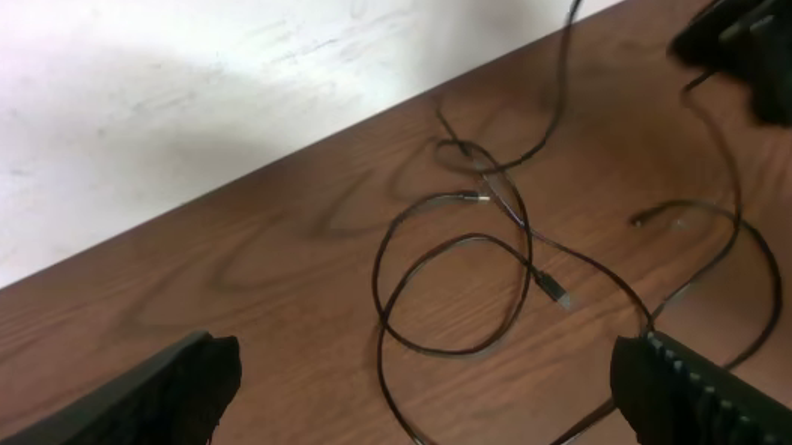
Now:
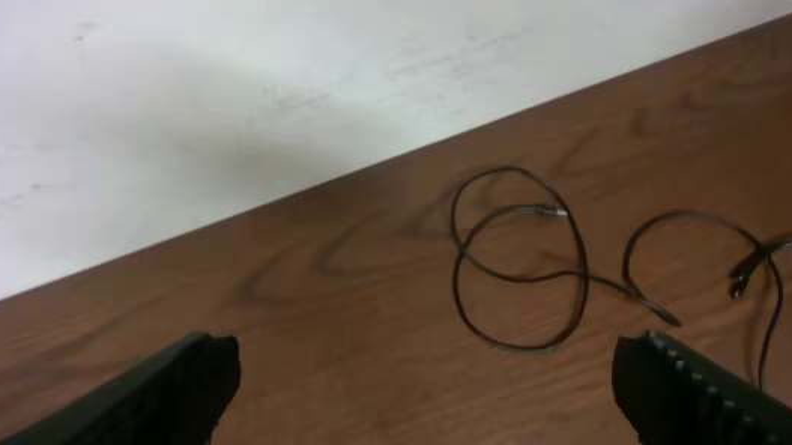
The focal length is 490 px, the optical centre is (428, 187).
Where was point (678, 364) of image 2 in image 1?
on the gripper
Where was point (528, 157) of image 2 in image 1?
[436, 140]
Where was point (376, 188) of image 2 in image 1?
[274, 190]
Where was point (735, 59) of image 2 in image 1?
[638, 22]
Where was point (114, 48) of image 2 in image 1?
out of view
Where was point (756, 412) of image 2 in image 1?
on the gripper
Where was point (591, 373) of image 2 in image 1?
[514, 363]
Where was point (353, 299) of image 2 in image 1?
[256, 316]
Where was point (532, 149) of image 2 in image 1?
[441, 131]
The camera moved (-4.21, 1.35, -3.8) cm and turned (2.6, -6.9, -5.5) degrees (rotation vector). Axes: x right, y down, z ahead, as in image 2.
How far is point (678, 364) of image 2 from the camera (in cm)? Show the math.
Same point in image 1: it moves with the camera, so can't triangulate
Estimated depth ≈ 7.8 cm
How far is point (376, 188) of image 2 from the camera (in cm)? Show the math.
Same point in image 1: (274, 190)
Lens distortion: small
With the camera's turn undone = (274, 190) rotated by (-2.6, 6.9, 5.5) degrees = (336, 200)
Shift in x = 336 - 376 = -40 px
Pixels from centre = 336 - 428 = -92 px
Depth = (focal length × move right - pixels from centre × move ahead) / shift = (490 × (-4.21) - (-92) × (-3.8)) / (-40) = (-2062.9 - 349.6) / (-40) = -2412.5 / (-40) = 60.3 cm
